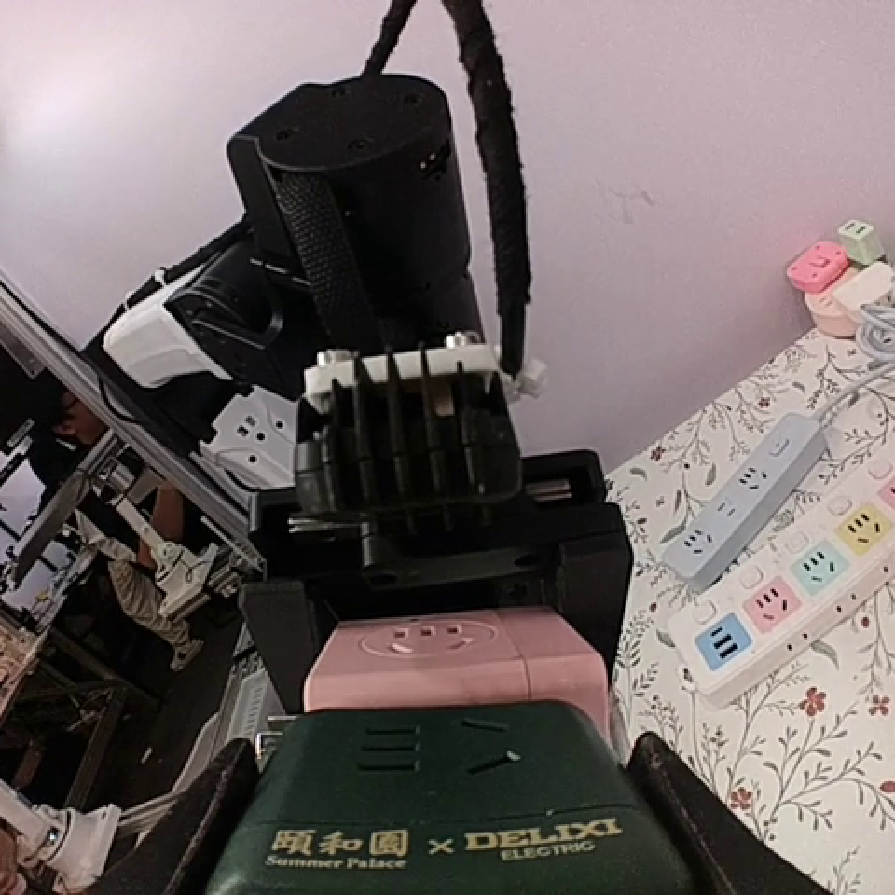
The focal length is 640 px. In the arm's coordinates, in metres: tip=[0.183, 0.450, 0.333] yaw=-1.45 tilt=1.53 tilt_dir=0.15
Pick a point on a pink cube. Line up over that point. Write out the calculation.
Pink cube: pixel (487, 657)
Where the gripper would land: (445, 772)
Gap right in the image ≈ 0.005 m
Gap up in the image ≈ 0.029 m
Image right, in the arm's axes = (cos(yaw), sin(yaw)) = (cos(-1.45), sin(-1.45)) = (0.121, -0.993)
Image up, in the arm's axes = (-sin(yaw), cos(yaw)) = (0.993, 0.121)
Move = gap right · image right + gap up · image up = 0.005 · (0.121, -0.993) + 0.029 · (0.993, 0.121) = (0.029, -0.001) m
Goal = tip + move = (0.183, 0.450) + (0.029, -0.001) = (0.212, 0.449) m
Length of the move = √(0.029² + (-0.001)²) = 0.029 m
Lined up to begin with (within 0.02 m)? 0.029 ≥ 0.02, so no
